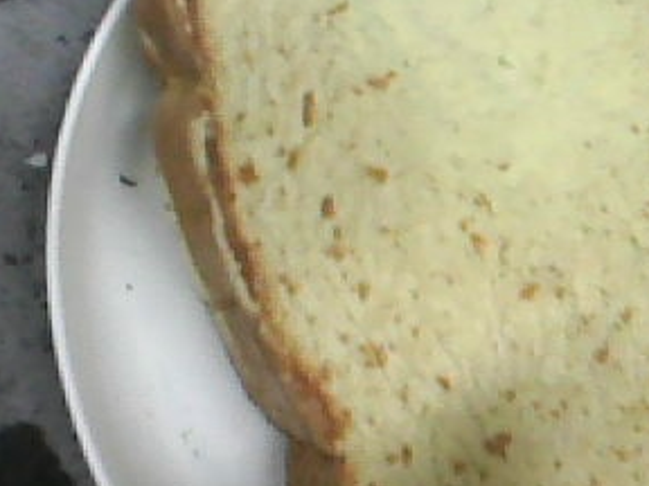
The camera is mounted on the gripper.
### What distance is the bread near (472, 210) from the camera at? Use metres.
0.179 m

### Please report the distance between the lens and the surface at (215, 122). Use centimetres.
16.6 cm

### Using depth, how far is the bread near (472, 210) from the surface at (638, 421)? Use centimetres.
4.6 cm

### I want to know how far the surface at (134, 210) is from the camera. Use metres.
0.199 m

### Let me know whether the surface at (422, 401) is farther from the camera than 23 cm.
No

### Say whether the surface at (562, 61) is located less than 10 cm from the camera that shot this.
No

